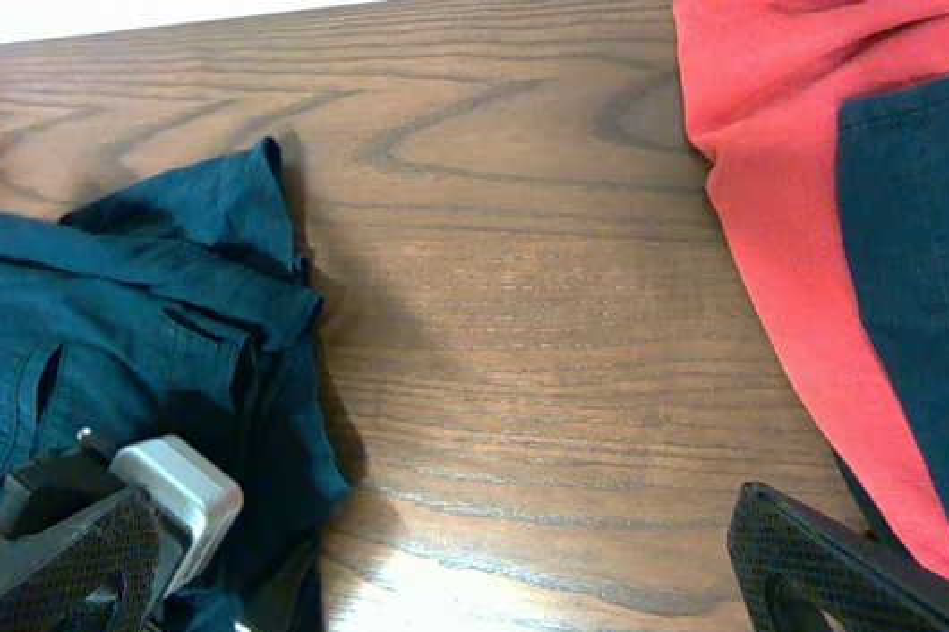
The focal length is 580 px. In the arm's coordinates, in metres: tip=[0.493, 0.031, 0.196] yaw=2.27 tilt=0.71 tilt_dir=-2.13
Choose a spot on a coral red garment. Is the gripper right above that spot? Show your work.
Coral red garment: pixel (767, 179)
Going straight down, the gripper lands at: (544, 485)
Offset right in the image ≈ 0.110 m
Offset up in the image ≈ 0.140 m
Image right, in the arm's axes = (cos(yaw), sin(yaw)) = (cos(2.27), sin(2.27)) = (-0.644, 0.765)
Image up, in the arm's axes = (-sin(yaw), cos(yaw)) = (-0.765, -0.644)
Move = offset right * image right + offset up * image up = 0.110 * (-0.644, 0.765) + 0.140 * (-0.765, -0.644) = (-0.178, -0.006) m
Goal = tip + move = (0.493, 0.031) + (-0.178, -0.006) = (0.315, 0.025) m
Distance to move = sqrt((-0.178)^2 + (-0.006)^2) = 0.178 m
Lined up (within 0.02 m)? 0.178 >= 0.02, so no
